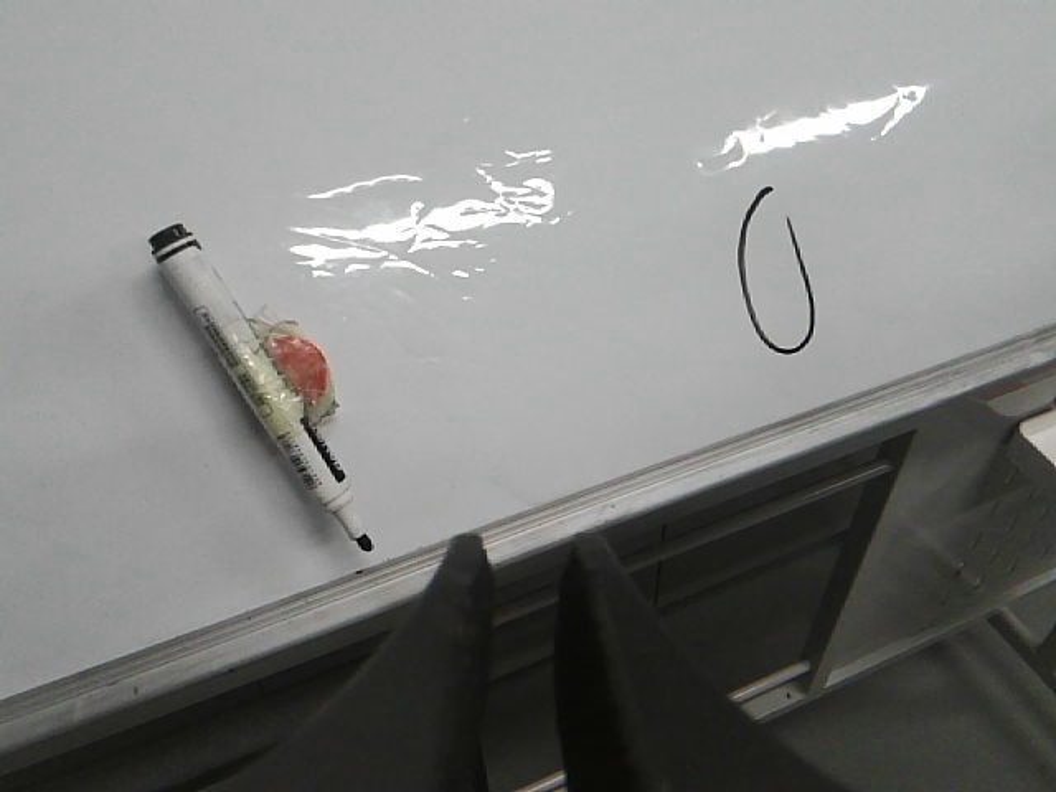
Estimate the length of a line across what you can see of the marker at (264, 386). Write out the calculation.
True size ≈ 13.6 cm
Endpoints: (162, 231), (372, 548)
Apparent size = √((372 − 162)² + (548 − 231)²) = 380 px
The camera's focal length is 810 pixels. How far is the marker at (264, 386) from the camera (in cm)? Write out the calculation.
Depth = focal length × true size / apparent size = 810 × 13.6 / 380 = 29.0 cm
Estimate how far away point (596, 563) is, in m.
0.102
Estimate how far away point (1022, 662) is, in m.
1.167
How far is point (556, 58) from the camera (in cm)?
33.5
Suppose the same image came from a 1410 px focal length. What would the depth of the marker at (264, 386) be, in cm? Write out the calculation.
Depth = focal length × true size / apparent size = 1410 × 13.6 / 380 = 50.5 cm
